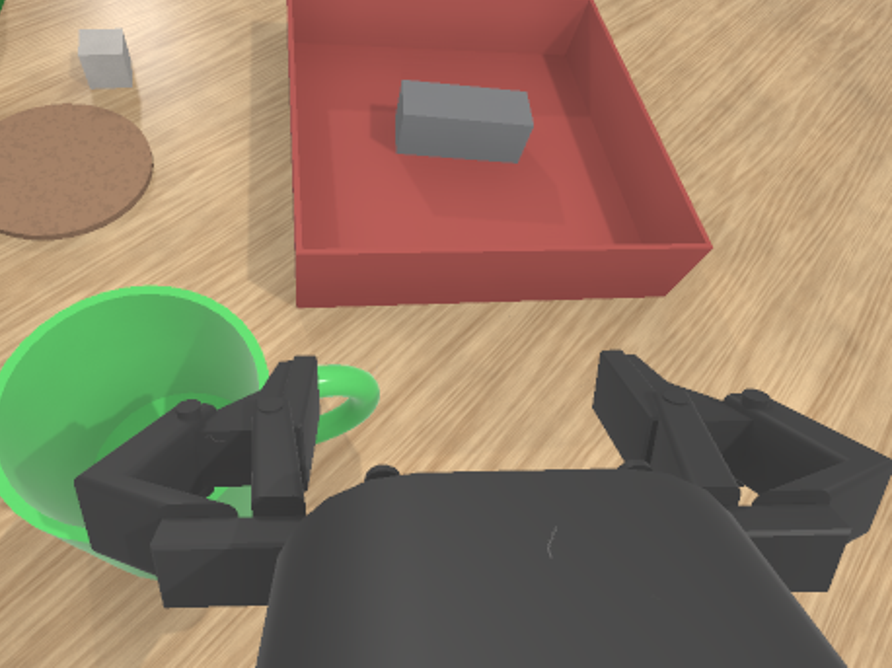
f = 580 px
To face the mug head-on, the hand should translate 112 mm to the left and 45 mm down.
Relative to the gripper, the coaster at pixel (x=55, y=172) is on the left.
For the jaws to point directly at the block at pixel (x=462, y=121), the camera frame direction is up.
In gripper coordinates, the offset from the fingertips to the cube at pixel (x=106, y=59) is 163 mm to the left, 65 mm up and 225 mm forward.
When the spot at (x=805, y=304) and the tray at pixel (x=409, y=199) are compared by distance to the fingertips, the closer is the tray.
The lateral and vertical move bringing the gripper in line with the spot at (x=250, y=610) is 64 mm to the left and 111 mm down.
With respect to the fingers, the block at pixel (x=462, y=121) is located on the right.
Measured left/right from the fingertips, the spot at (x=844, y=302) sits 234 mm to the right.
